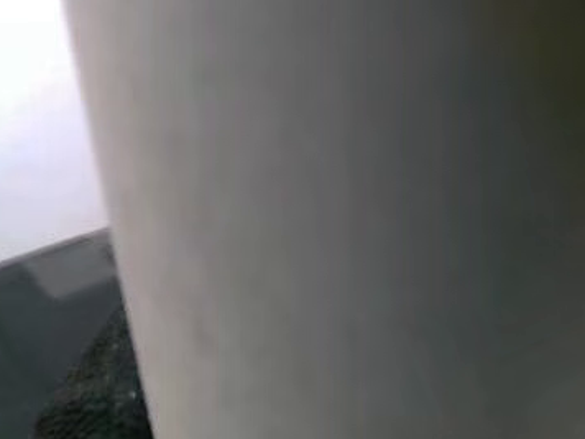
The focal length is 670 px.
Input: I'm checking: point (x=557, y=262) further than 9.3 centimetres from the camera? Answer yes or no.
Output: No.
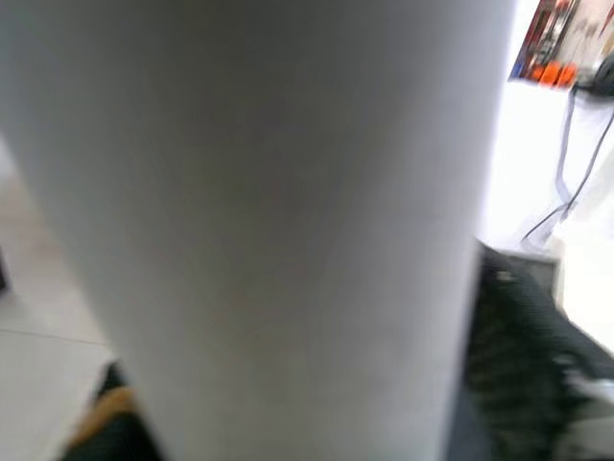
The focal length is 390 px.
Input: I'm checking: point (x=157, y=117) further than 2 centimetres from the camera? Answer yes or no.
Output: Yes.
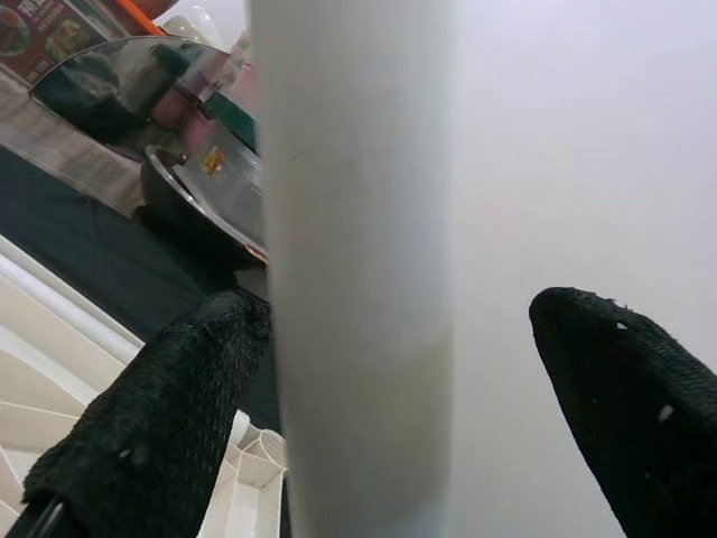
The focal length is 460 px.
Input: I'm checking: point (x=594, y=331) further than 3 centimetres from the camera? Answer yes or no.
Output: Yes.
